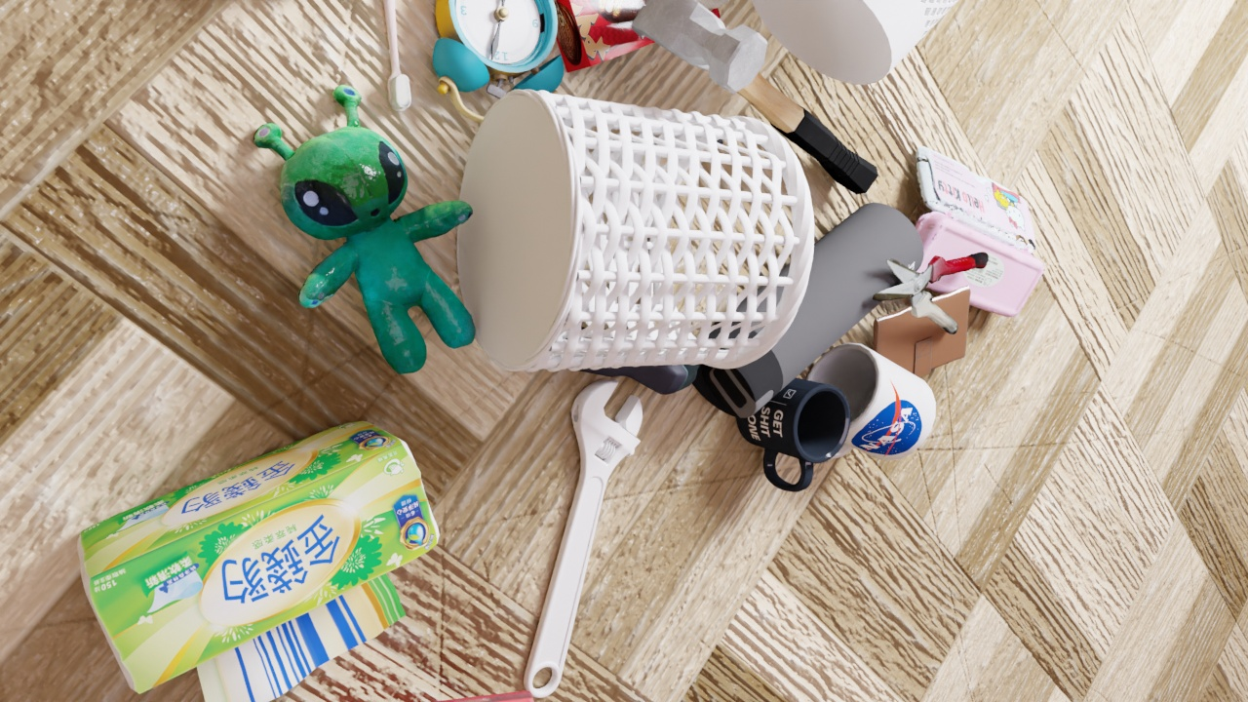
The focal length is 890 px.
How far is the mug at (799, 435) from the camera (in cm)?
82.5
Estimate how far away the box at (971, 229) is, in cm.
95.1
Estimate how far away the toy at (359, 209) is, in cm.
60.0
